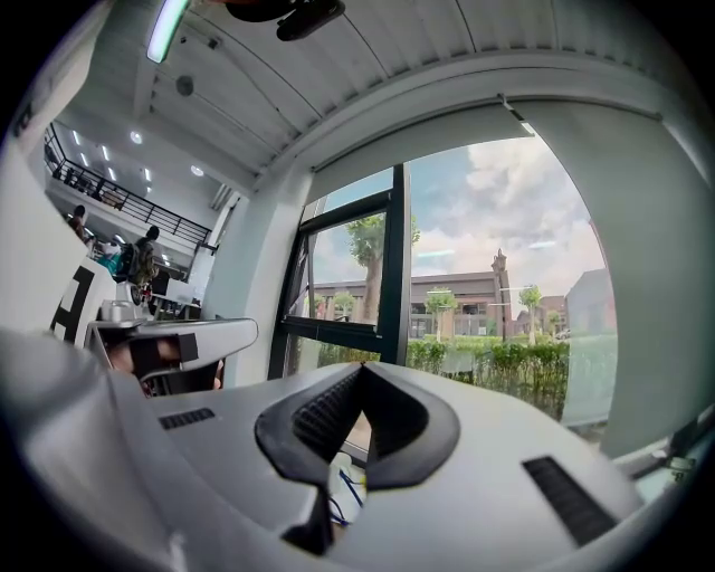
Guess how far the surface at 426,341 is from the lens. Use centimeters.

About 65.3 cm from the camera.

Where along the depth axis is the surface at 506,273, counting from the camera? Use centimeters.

Estimated at 52.0 cm.

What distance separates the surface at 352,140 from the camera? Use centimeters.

About 121.4 cm from the camera.

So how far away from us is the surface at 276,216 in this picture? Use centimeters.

Its depth is about 122.5 cm.

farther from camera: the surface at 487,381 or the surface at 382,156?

The surface at 382,156 is more distant.

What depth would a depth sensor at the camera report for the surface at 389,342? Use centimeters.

About 68.0 cm.

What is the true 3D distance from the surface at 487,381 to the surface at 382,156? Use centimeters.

Around 139.6 cm.

